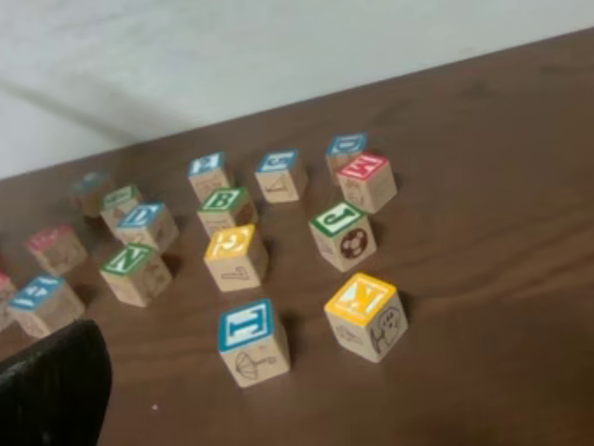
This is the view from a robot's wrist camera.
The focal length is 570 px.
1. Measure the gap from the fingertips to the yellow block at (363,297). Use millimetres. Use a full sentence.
The distance from the fingertips to the yellow block at (363,297) is 210 mm.
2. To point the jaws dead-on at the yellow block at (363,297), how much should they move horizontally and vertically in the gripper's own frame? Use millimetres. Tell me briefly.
Go 12 mm to the left and 119 mm down.
